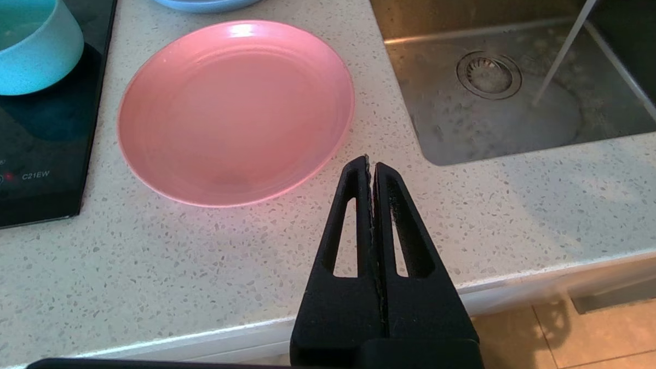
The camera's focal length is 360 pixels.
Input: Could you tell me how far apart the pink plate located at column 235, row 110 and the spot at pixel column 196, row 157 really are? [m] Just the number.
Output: 0.062
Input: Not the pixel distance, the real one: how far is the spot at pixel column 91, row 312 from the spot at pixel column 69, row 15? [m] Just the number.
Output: 0.283
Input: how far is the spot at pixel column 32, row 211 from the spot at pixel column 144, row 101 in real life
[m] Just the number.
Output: 0.131
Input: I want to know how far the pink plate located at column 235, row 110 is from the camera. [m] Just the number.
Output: 0.347
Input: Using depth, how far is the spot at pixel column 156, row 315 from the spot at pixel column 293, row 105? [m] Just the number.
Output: 0.211
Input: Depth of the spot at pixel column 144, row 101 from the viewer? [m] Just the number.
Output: 0.338
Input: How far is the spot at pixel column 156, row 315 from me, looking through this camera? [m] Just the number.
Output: 0.257
